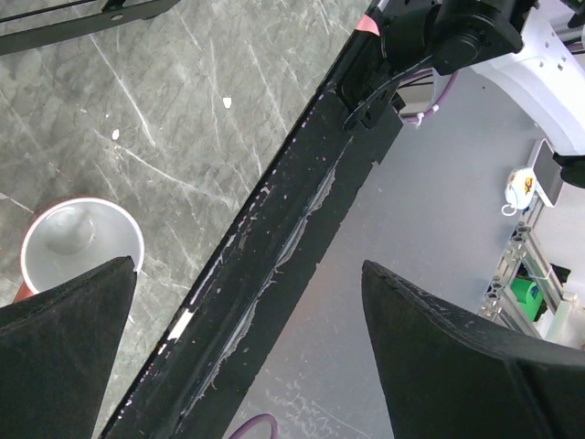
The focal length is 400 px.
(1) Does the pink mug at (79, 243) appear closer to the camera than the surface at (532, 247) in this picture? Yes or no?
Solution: yes
